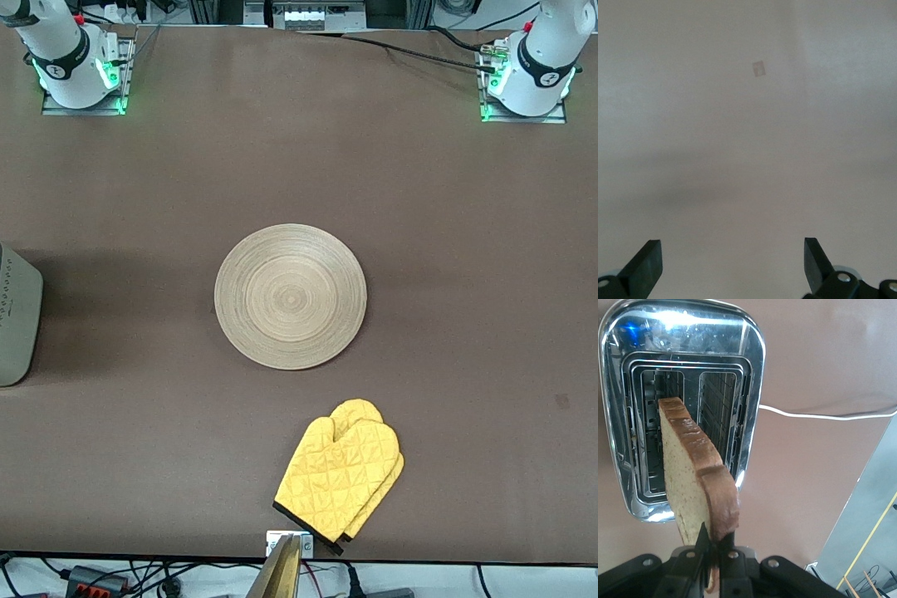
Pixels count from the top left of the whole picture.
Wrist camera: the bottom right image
What's the distance from my viewpoint to the spot at pixel 740,357, in cm?
Answer: around 23.1 cm
Tell me whether the bread seen at 697,479 is closer to the camera than the spot at pixel 772,456.
Answer: yes
Judge whether the spot at pixel 787,554 lies more than 50 cm away from the camera.
Answer: yes
Of the spot at pixel 797,381 and the spot at pixel 755,353, is the latter farther from the camera?
Answer: no
